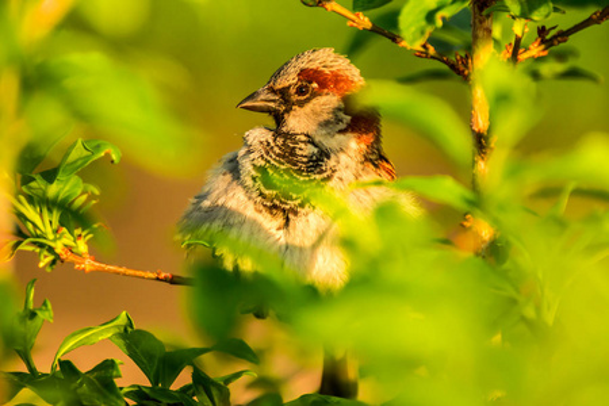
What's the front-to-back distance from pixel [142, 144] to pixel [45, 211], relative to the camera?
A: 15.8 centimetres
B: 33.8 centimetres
A
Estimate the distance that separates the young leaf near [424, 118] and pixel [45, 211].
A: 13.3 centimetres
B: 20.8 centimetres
B
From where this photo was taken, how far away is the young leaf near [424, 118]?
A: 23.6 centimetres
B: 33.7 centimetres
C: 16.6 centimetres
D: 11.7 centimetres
B
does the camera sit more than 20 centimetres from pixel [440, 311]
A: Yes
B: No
A
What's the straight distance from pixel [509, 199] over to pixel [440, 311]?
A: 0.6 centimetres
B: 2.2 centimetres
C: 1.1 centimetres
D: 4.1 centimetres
D
